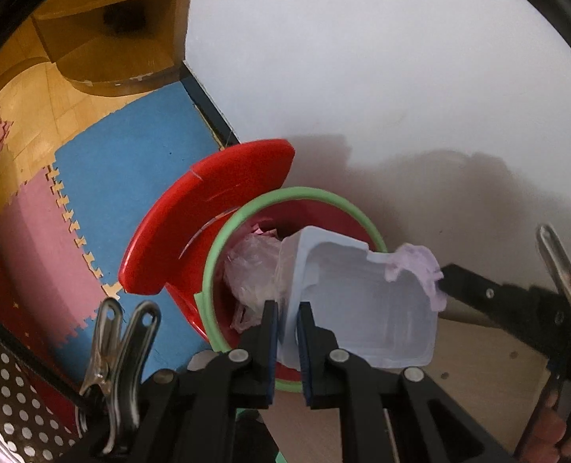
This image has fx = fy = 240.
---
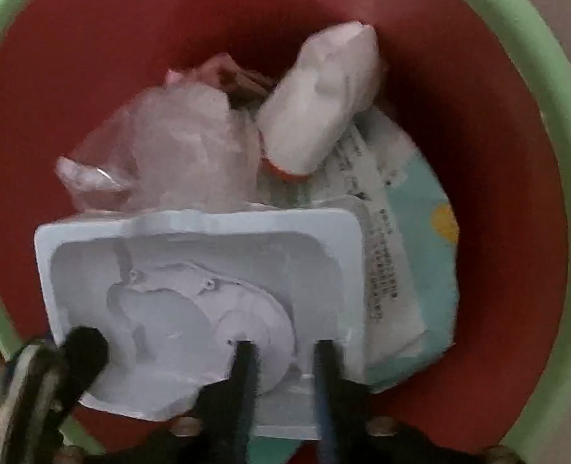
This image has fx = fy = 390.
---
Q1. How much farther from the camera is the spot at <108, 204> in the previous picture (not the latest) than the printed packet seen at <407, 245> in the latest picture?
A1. 44.7 cm

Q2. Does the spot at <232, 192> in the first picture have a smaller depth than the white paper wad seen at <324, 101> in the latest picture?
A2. Nope

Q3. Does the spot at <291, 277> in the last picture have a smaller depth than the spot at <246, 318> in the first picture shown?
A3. Yep

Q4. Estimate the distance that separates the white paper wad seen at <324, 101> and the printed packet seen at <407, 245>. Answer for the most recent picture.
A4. 7.0 cm

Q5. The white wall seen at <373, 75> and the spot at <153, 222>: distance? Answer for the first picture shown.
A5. 30.4 cm

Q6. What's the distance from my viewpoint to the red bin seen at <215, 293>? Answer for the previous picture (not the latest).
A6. 27.5 cm

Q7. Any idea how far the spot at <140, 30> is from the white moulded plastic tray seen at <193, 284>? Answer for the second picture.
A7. 12.5 cm

